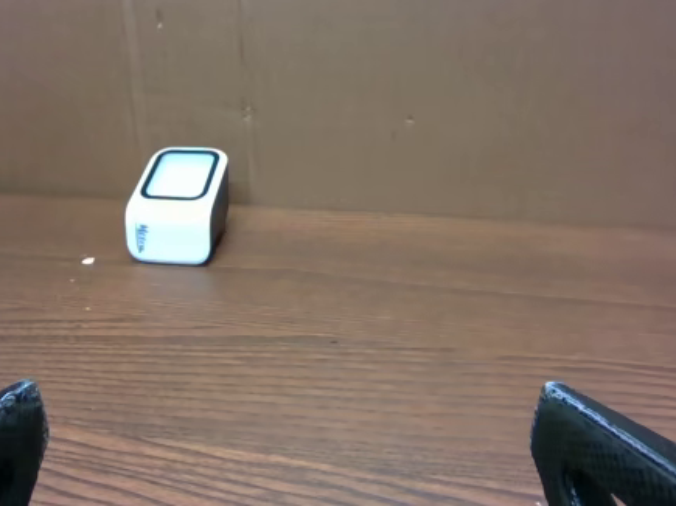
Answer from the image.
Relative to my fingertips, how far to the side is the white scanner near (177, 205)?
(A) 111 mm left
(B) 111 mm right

A

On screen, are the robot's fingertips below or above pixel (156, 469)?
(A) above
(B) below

A

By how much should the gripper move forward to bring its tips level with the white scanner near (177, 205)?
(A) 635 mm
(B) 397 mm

B

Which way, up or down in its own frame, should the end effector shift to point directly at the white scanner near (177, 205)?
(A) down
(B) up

A

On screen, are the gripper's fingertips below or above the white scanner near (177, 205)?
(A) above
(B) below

B

